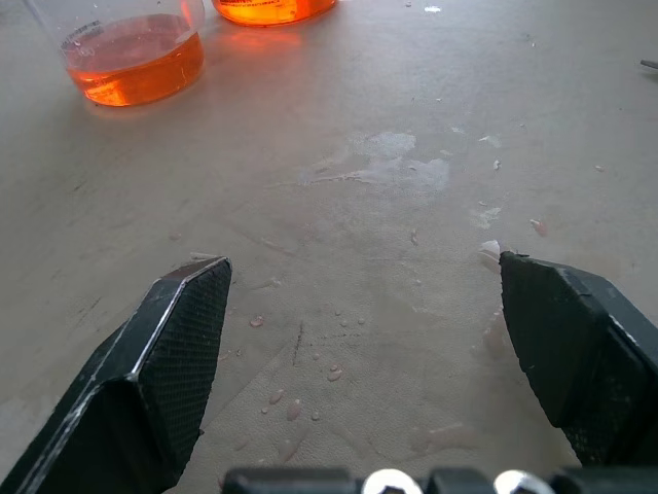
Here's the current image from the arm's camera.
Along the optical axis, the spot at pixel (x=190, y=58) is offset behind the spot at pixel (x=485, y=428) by 0.110 m.
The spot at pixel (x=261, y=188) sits 0.149 m from the camera.
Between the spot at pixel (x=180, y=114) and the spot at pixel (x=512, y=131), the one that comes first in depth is the spot at pixel (x=512, y=131).
